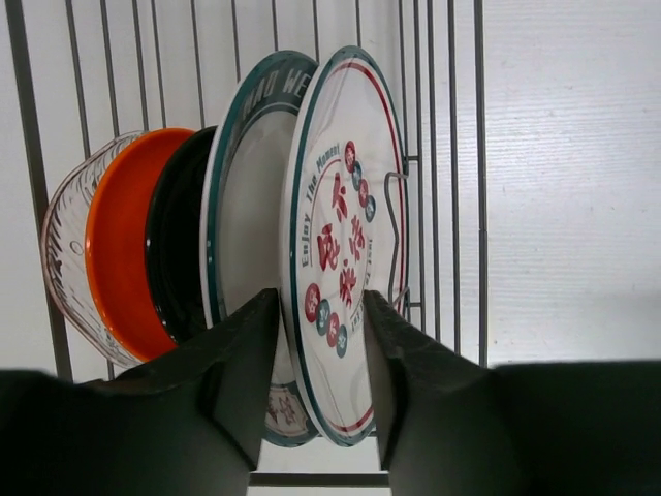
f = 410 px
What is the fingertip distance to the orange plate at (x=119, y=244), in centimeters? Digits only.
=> 12.1
